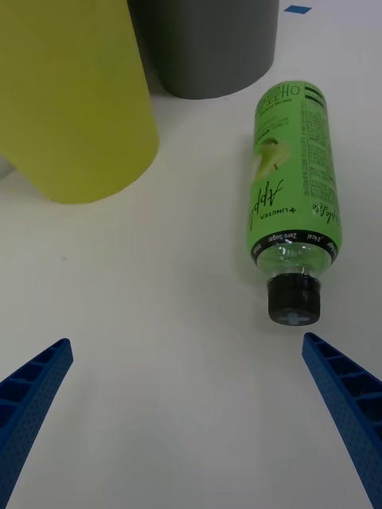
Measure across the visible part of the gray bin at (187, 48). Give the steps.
Physical size ≈ 15.1 cm
Opposite edges: (149, 49), (274, 49)
Apparent size = 274 - 149 = 125 px
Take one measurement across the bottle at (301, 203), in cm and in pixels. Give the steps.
Physical size ≈ 5.8 cm
Opposite edges: (249, 203), (337, 203)
Apparent size = 337 - 249 = 88 px
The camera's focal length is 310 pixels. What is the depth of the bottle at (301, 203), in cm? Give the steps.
Depth = focal length · physical size / apparent size = 310 · 5.8 / 88 = 20.4 cm
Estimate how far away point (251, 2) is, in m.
0.309
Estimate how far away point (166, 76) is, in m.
0.392
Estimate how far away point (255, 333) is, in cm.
21.7
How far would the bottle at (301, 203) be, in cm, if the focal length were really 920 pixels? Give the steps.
Depth = focal length · physical size / apparent size = 920 · 5.8 / 88 = 60.6 cm
